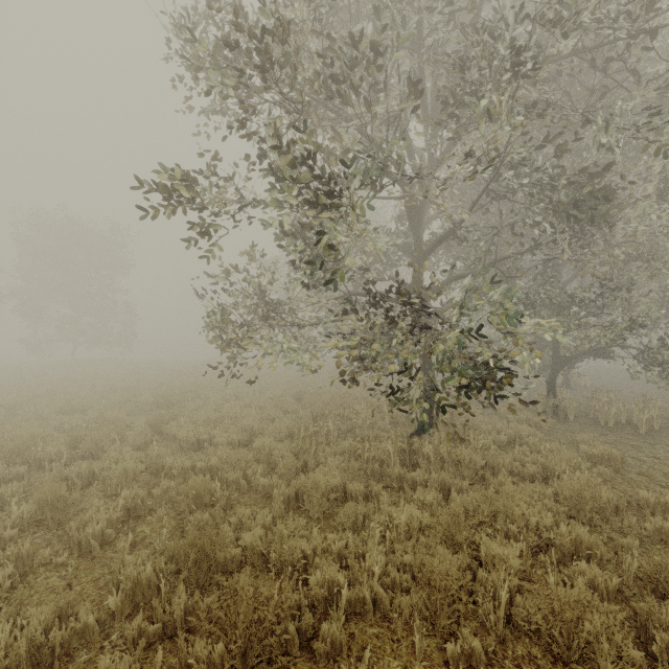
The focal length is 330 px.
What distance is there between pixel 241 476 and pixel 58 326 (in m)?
30.5

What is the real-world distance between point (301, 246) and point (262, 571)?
5.36m

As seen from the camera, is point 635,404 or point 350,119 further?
point 635,404

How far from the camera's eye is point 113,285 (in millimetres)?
32656

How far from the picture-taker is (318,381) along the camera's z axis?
20.5 meters

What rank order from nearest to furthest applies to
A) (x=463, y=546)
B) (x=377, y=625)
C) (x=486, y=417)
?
(x=377, y=625) → (x=463, y=546) → (x=486, y=417)

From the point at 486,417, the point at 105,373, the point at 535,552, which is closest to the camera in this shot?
the point at 535,552

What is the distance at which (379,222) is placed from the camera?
1164 inches

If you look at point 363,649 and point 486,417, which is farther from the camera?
point 486,417

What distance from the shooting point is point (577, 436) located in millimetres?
8992

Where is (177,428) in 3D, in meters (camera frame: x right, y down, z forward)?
(-4.45, 2.65, 9.46)

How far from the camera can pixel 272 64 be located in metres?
4.46

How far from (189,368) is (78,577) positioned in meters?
22.3

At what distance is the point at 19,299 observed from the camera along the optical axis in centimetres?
2722

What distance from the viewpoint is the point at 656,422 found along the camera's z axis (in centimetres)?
1030

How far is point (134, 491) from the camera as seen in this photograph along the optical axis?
5.52 meters

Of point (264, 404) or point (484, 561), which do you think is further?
point (264, 404)

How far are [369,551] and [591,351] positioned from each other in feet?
39.2

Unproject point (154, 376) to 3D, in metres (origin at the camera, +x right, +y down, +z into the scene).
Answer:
(-11.30, 2.65, 20.95)

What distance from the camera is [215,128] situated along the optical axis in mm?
6988

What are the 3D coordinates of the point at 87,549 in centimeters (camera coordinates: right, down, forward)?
(-337, 293, 456)
